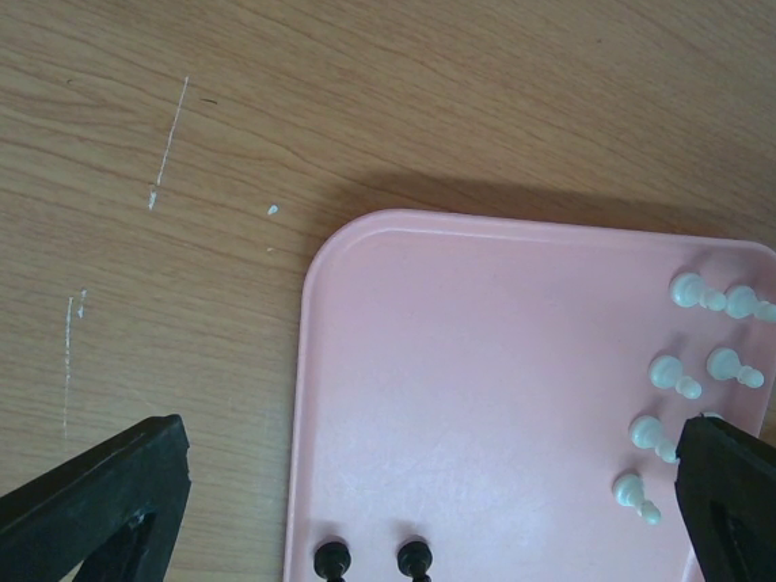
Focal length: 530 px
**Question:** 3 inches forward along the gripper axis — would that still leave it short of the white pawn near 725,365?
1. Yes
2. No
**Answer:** 1.

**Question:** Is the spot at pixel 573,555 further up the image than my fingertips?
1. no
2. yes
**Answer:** 1.

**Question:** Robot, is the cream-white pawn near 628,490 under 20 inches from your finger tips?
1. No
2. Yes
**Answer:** 2.

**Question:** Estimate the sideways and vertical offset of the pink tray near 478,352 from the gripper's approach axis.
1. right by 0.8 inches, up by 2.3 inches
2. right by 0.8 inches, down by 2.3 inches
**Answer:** 2.

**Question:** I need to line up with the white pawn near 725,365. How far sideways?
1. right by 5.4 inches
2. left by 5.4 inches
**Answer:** 1.

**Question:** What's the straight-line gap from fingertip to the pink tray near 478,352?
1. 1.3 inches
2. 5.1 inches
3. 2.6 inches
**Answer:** 2.

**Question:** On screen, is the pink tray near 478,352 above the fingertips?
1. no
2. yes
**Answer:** 2.

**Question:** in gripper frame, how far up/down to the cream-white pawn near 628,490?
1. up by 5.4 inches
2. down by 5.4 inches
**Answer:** 2.

